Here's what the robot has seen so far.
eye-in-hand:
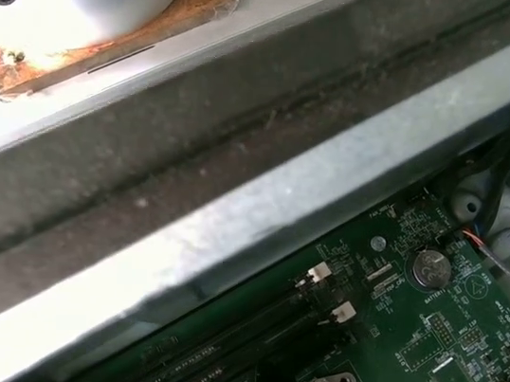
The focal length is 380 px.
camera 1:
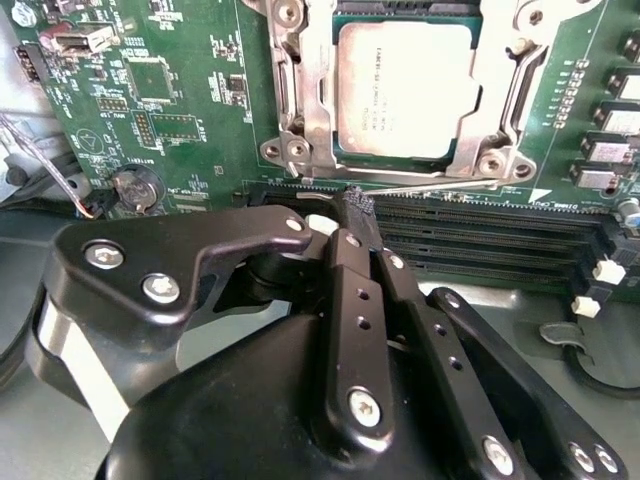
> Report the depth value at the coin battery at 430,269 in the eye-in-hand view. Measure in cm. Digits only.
18.5
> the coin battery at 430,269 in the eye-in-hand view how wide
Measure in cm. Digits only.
1.9
